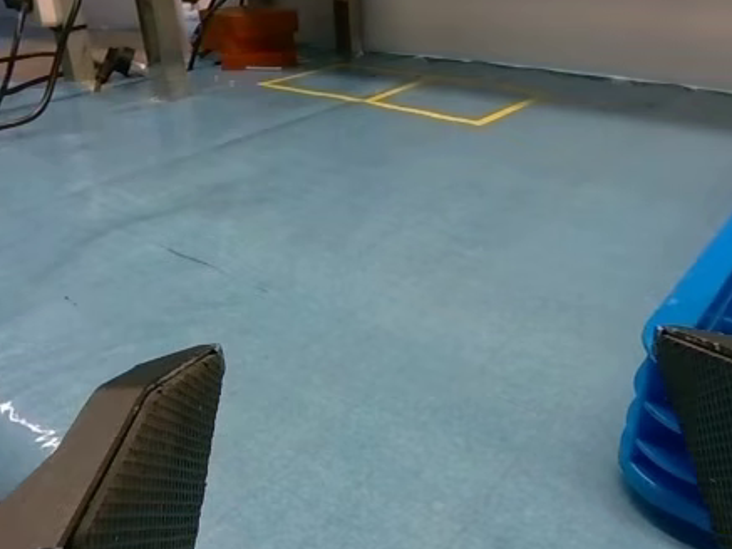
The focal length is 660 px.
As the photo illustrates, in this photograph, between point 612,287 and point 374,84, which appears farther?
point 374,84

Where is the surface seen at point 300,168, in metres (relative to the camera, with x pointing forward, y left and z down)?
(0.517, 0.051, -0.083)

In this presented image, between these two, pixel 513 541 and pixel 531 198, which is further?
pixel 531 198

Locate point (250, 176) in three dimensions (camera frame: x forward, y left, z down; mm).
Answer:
(501, 87, -74)

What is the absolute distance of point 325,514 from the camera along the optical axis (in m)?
0.217

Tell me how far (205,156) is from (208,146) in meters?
0.027

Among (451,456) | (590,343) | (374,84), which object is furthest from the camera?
(374,84)

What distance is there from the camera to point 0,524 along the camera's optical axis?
6.5 cm

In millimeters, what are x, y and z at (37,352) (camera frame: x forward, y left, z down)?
(307, 151, 36)

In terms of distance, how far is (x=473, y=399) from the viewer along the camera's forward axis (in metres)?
0.265

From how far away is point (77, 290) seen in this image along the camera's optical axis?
0.357 meters

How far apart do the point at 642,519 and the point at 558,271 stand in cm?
16.7

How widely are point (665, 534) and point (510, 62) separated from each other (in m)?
0.709

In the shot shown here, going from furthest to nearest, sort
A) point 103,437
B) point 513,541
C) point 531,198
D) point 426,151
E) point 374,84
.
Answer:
point 374,84 > point 426,151 > point 531,198 > point 513,541 > point 103,437

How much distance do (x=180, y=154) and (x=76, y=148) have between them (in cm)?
10.3

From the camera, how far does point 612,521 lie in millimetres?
210

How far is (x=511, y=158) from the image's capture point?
522 mm

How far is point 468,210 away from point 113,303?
0.224m

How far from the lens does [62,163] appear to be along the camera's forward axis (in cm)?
54.5

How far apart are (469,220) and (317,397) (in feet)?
0.630

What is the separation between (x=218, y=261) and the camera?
0.378 metres

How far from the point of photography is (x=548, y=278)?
350 millimetres

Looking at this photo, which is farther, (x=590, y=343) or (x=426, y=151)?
(x=426, y=151)
